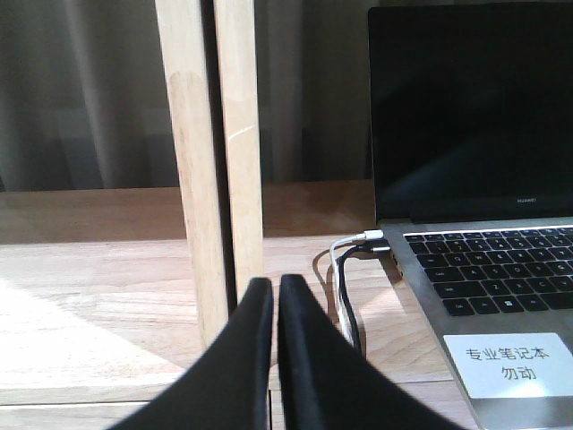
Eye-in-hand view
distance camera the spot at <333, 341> 8.4 centimeters
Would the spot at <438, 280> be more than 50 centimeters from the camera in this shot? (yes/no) no
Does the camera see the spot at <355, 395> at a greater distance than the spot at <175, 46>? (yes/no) no
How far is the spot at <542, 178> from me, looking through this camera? 45.3 centimeters
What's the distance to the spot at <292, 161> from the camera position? 63.7 centimeters
